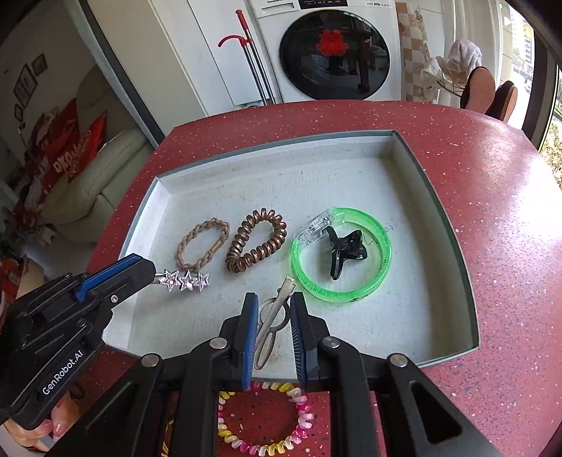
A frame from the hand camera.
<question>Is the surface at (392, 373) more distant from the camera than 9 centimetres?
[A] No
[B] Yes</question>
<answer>A</answer>
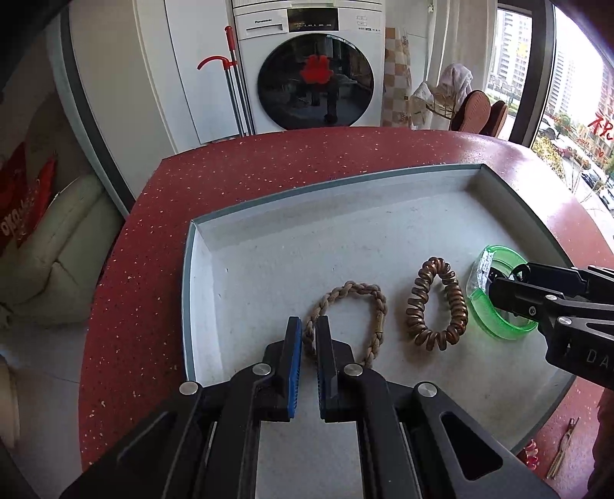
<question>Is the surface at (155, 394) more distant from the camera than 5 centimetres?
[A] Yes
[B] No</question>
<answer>A</answer>
